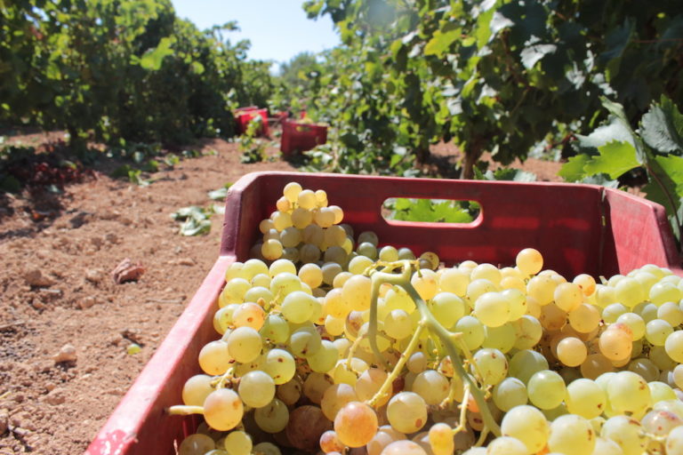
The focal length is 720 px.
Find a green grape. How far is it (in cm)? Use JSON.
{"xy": [629, 394], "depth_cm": 25.9}
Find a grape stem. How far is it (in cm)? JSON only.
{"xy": [423, 324], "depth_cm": 26.0}
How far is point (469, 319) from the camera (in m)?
0.285
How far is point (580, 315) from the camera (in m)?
0.304
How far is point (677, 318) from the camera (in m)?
0.301
